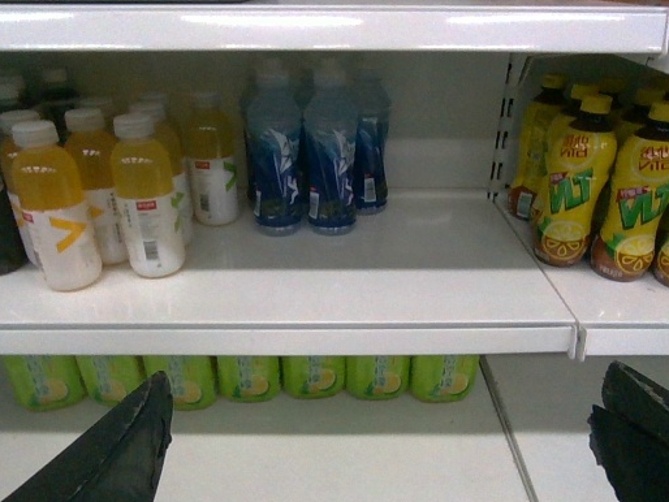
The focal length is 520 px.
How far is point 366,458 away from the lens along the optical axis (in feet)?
2.334

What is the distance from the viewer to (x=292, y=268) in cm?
64.9

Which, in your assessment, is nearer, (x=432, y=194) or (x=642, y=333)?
(x=642, y=333)

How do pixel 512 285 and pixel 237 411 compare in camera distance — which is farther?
pixel 237 411

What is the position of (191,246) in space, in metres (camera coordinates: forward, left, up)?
(0.699, 0.191, 0.006)

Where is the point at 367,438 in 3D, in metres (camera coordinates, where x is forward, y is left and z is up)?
(0.740, -0.048, -0.271)

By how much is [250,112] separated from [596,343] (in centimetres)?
49.2

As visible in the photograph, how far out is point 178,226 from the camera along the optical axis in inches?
24.29

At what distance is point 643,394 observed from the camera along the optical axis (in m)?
0.088

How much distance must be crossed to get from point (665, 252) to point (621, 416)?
0.615 metres

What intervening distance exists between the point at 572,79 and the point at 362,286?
406 millimetres

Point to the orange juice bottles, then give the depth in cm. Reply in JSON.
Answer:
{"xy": [98, 198], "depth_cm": 60.2}

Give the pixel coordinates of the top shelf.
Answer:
[301, 25]

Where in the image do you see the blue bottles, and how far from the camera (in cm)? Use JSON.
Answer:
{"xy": [314, 154], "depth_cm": 68.5}

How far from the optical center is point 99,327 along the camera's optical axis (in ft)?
1.783

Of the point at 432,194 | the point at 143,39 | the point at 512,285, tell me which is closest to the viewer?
the point at 143,39

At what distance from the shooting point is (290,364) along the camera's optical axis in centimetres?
76.9

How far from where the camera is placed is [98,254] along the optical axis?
1.999 feet

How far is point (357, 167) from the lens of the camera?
74.1cm

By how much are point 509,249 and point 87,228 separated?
1.721 ft
